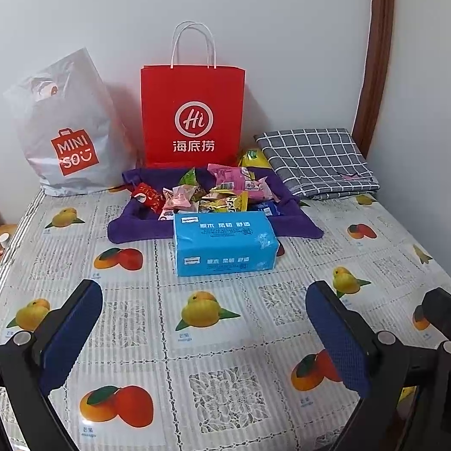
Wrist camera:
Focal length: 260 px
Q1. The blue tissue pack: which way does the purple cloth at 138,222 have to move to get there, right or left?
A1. right

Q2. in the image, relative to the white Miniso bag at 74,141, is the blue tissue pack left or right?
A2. right

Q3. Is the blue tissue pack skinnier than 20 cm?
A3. yes

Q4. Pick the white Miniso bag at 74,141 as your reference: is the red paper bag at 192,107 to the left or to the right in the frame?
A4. right

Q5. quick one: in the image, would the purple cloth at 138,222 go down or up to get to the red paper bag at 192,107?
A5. up

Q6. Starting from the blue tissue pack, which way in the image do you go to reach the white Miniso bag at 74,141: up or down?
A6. up

